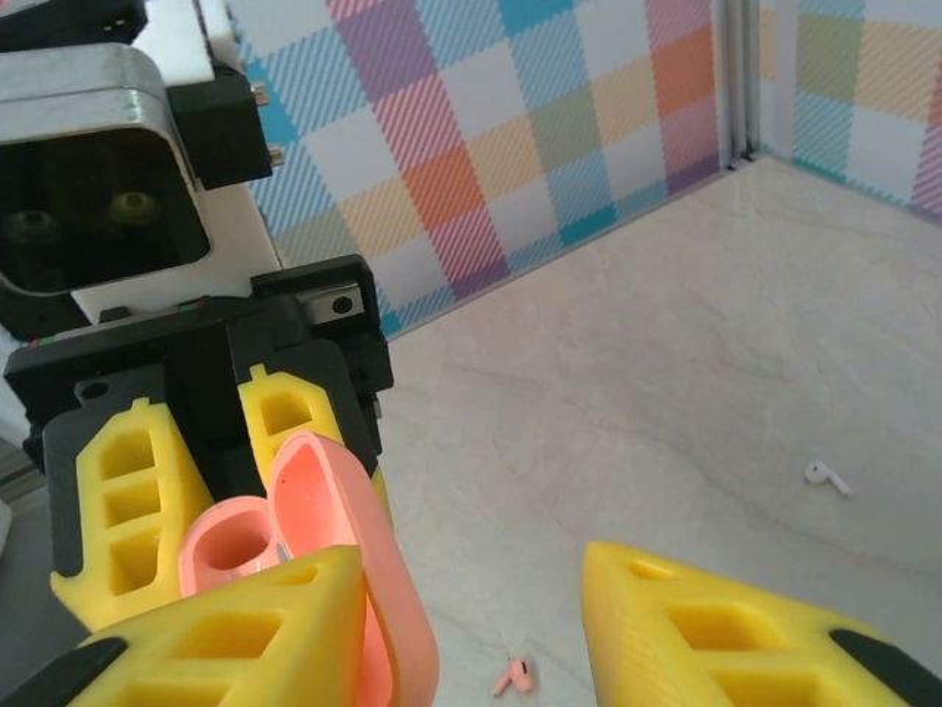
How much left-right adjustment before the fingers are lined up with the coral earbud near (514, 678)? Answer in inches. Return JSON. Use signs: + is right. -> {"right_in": 1.3}
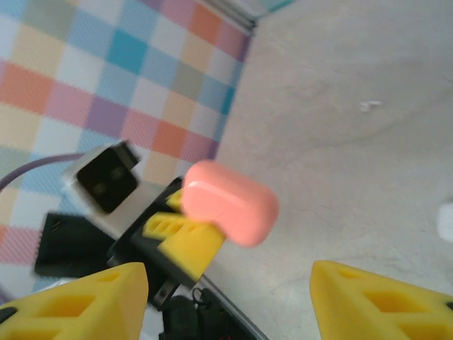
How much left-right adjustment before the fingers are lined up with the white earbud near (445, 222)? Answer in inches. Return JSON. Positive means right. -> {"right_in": 10.0}
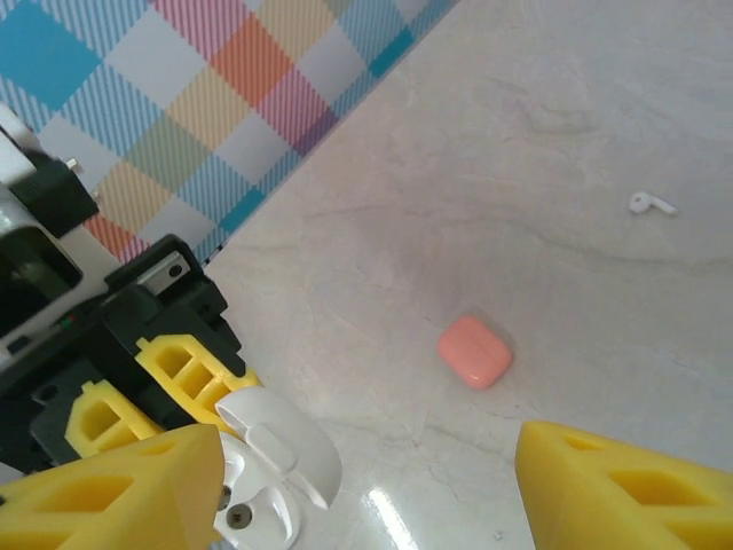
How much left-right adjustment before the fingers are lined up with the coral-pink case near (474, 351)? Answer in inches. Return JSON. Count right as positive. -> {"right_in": 3.5}
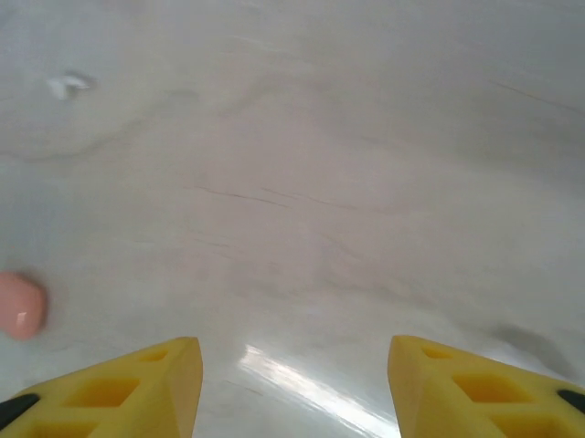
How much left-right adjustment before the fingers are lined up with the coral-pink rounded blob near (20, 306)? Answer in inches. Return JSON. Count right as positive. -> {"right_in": -8.1}
